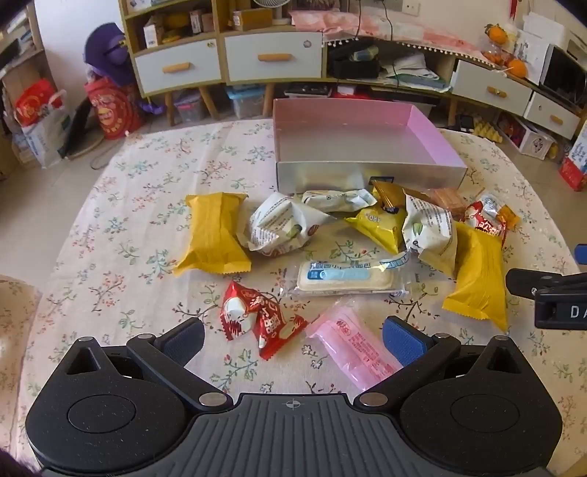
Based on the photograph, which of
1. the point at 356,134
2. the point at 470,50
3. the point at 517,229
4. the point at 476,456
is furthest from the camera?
the point at 470,50

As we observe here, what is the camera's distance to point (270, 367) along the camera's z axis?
210mm

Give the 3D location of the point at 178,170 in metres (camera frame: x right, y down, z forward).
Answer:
(-0.172, -0.124, 0.369)

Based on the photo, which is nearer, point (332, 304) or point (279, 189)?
point (332, 304)

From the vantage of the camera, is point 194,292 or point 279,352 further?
point 194,292

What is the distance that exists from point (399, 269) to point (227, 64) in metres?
1.02

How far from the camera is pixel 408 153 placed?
0.38m

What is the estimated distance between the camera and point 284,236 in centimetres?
24.6

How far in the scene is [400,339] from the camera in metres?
0.11

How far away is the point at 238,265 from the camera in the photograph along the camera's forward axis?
245 millimetres

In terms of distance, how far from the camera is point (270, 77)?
2.975ft

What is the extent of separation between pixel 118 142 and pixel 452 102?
1588mm

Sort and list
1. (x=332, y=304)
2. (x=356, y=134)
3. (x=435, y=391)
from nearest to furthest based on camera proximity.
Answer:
(x=435, y=391) < (x=332, y=304) < (x=356, y=134)

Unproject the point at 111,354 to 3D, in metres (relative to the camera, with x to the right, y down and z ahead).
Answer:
(-0.065, 0.036, 0.077)

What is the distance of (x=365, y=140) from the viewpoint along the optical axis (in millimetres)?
402

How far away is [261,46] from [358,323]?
102.3 centimetres

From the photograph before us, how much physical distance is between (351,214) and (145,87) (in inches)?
44.17

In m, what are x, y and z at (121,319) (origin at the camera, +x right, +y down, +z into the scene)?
(-0.176, 0.067, 0.233)

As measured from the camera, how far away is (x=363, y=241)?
0.28 metres

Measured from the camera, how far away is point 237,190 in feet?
1.10

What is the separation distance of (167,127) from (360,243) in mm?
1172

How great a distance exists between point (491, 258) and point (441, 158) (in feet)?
0.68

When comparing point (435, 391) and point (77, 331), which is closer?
point (435, 391)
